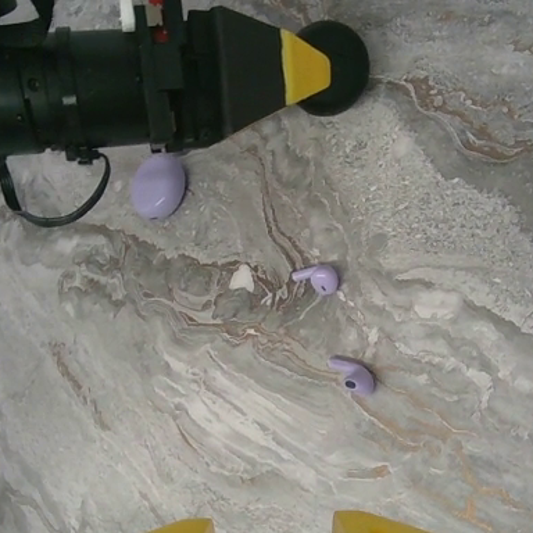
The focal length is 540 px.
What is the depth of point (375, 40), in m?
0.321
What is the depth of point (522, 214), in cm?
25.2
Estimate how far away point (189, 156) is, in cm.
41.1
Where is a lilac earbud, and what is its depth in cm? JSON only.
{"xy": [358, 381], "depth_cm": 27.6}
